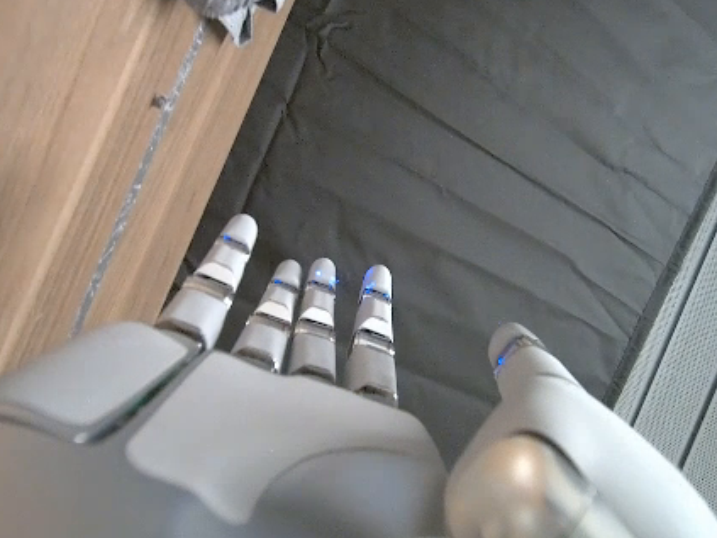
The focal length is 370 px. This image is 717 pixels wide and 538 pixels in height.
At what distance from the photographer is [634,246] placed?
0.698 meters

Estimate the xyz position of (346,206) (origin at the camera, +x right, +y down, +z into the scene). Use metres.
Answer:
(-0.020, -0.091, 0.600)

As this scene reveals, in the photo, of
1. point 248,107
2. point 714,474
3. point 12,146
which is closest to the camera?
point 12,146

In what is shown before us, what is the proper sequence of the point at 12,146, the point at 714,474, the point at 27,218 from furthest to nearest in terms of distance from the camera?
the point at 714,474
the point at 27,218
the point at 12,146

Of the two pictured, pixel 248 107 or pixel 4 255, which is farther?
pixel 248 107

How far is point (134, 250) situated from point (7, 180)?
0.211m

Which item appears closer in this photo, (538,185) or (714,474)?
(538,185)

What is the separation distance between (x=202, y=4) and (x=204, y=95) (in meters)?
0.145

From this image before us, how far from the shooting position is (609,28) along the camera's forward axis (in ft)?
2.177

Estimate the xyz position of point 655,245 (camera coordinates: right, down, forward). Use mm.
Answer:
(544, -39, 706)

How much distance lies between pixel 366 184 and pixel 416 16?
9.96 inches

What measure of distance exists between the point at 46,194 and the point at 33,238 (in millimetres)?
26

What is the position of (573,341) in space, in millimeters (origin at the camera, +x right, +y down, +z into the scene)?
(391, 124, 690)

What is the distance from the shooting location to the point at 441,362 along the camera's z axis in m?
0.646

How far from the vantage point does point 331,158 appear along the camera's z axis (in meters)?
0.591

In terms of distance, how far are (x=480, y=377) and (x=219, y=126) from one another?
55.3cm

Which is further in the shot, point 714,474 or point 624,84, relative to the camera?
point 714,474

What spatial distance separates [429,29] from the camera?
609 mm

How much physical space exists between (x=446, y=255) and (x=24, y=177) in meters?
0.549

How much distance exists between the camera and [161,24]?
0.254 metres

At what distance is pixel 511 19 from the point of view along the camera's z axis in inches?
24.88

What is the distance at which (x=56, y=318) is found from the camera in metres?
0.276

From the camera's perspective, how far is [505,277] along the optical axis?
2.153 ft
